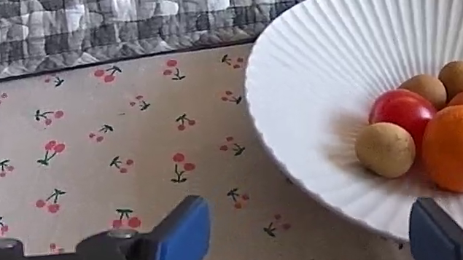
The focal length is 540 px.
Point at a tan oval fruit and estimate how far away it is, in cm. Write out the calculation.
Location: (385, 150)
Edge pixels: (358, 136), (412, 163)
Apparent size = √((412 − 358)² + (163 − 136)²) = 60 px
Real size ≈ 2.8 cm
Distance = focal length × real size / apparent size = 540 × 2.8 / 60 = 25.2 cm
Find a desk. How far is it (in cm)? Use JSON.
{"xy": [41, 174], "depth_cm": 26.2}
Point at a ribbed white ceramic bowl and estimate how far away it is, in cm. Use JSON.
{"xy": [318, 57], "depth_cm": 31.3}
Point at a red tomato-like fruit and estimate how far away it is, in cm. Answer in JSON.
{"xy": [402, 110], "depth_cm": 26.9}
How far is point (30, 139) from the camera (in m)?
0.281
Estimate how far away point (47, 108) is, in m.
0.301
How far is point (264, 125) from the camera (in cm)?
24.6
